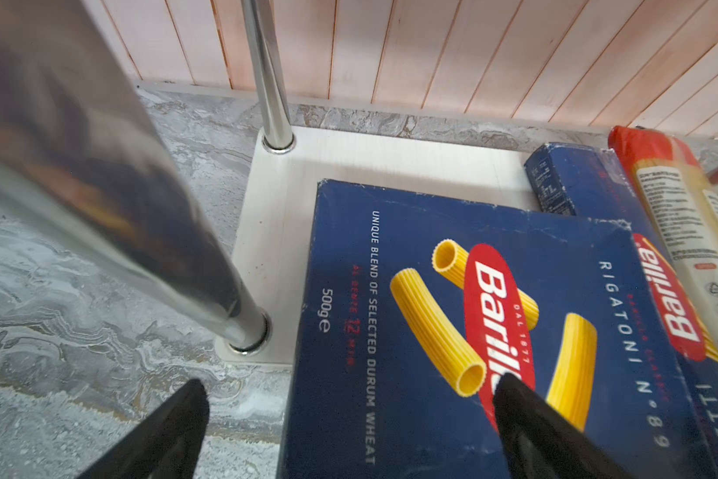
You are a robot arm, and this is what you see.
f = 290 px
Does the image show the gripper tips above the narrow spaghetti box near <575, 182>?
No
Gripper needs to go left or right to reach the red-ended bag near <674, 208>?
Right
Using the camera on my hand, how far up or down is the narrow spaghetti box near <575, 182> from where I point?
0.7 cm up
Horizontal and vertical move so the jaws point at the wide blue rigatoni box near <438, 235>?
5.2 cm to the right; 0.8 cm up
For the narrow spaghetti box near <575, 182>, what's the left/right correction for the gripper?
19.5 cm to the right
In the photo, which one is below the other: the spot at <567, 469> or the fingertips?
The spot at <567, 469>
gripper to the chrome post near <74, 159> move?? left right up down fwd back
4.7 cm to the left; 7.5 cm up; 1.0 cm back
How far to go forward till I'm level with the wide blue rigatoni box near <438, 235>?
About 8.4 cm
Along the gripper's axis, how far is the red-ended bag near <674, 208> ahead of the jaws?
About 17.5 cm
